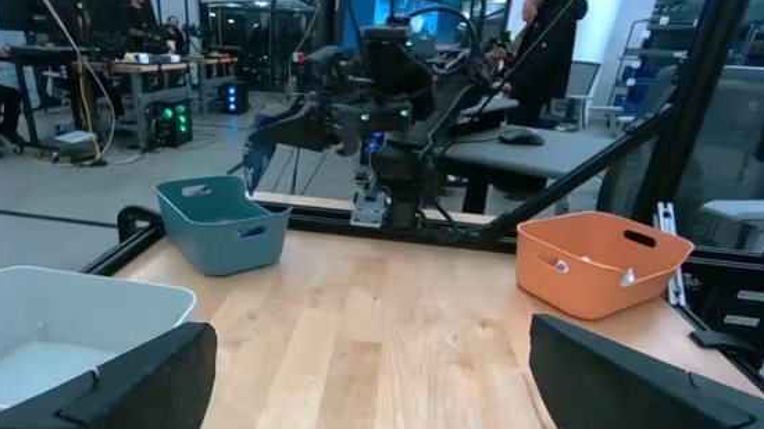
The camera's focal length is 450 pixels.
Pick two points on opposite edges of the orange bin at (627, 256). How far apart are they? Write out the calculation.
Actual size ≈ 20.5 cm
Edges: (517, 265), (679, 265)
Apparent size = 679 − 517 = 162 px
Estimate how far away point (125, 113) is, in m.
4.53
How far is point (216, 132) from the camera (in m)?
5.12
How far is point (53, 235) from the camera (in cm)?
259.2
